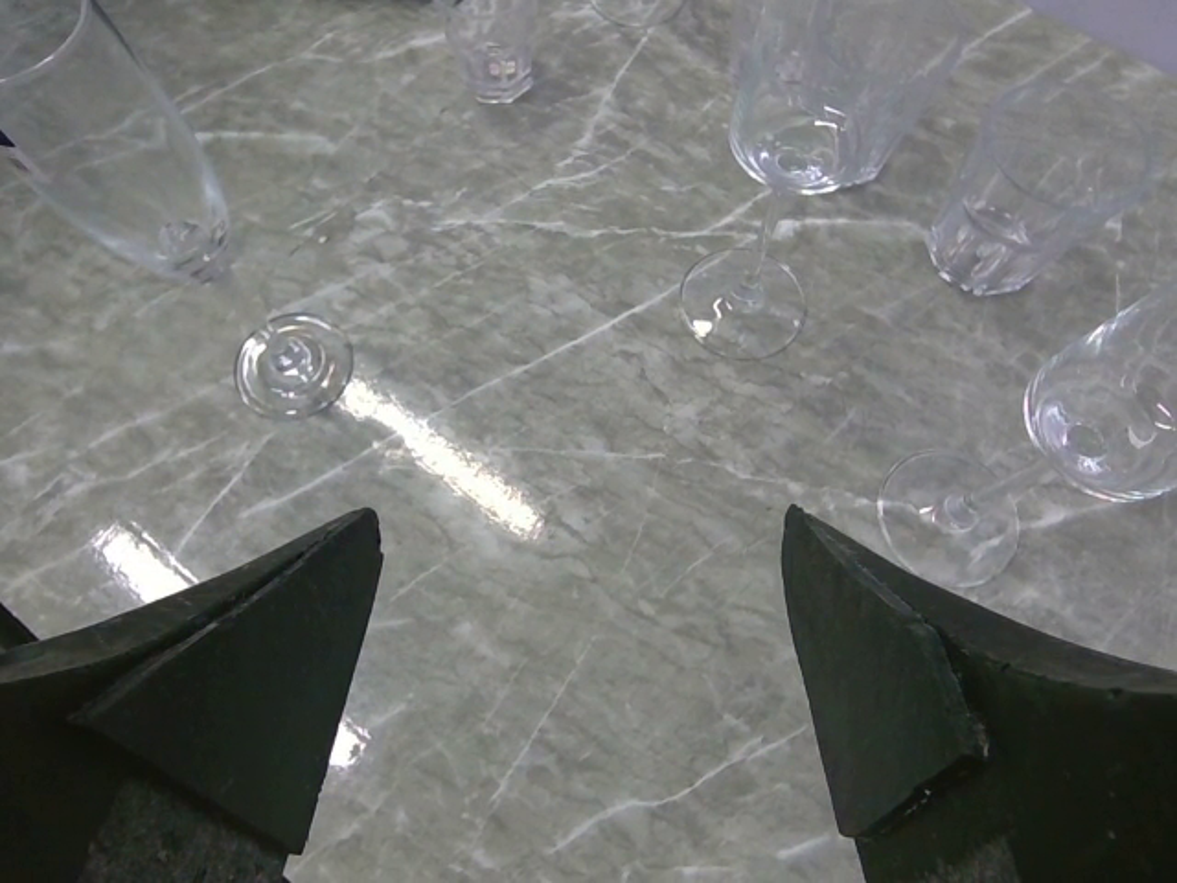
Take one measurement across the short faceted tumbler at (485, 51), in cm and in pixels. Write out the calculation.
True size ~ 5.4 cm
Edge pixels: (453, 51), (532, 51)
Apparent size = 532 - 453 = 79 px
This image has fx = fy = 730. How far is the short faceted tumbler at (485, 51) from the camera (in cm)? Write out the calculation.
Depth = focal length * true size / apparent size = 730 * 5.4 / 79 = 49.9 cm
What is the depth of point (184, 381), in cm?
40.5
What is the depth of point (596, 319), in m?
0.421
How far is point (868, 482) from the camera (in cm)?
38.7
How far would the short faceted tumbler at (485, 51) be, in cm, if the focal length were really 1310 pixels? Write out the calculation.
Depth = focal length * true size / apparent size = 1310 * 5.4 / 79 = 89.5 cm
